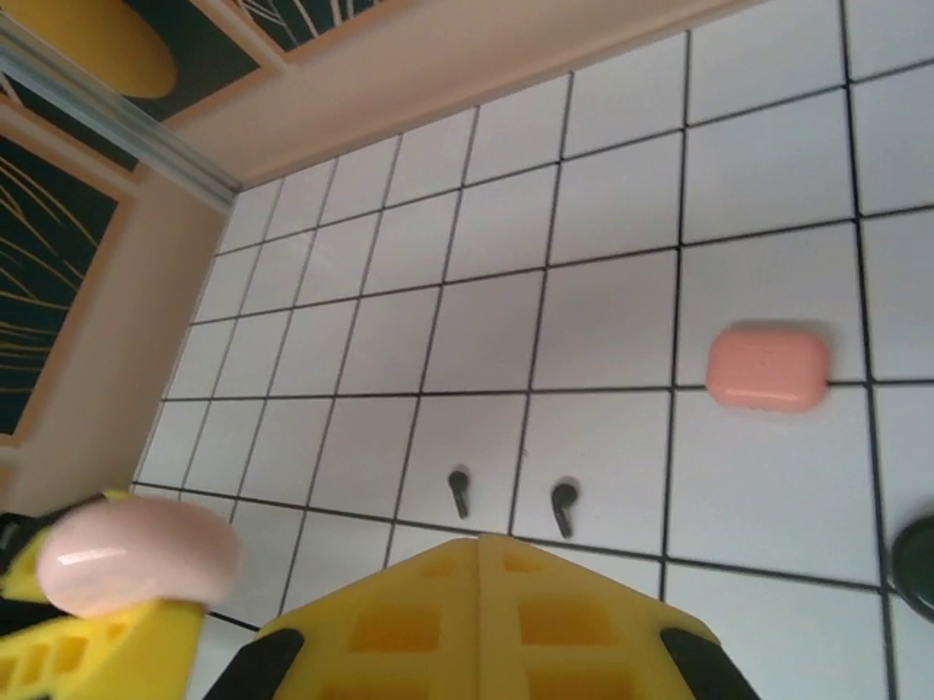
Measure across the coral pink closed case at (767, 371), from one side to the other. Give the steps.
Actual span ≈ 4.7 cm
Opposite edges: (763, 409), (773, 325)
Span in the image = √((773 - 763)² + (409 - 325)²) = 85 px
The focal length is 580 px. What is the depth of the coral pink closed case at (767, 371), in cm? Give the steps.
Distance from the camera = focal length × actual span / span in the image = 580 × 4.7 / 85 = 32.1 cm
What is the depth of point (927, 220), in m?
0.307
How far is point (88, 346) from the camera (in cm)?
69.0
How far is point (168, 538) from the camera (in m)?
0.144
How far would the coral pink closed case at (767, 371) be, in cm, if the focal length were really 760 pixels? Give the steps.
Distance from the camera = focal length × actual span / span in the image = 760 × 4.7 / 85 = 42.0 cm
